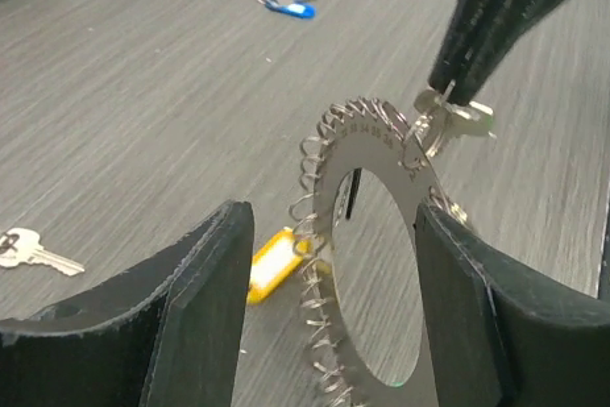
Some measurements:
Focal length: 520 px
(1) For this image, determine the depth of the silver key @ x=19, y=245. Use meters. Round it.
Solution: 0.29 m.
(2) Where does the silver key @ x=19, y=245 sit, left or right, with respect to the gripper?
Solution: Left.
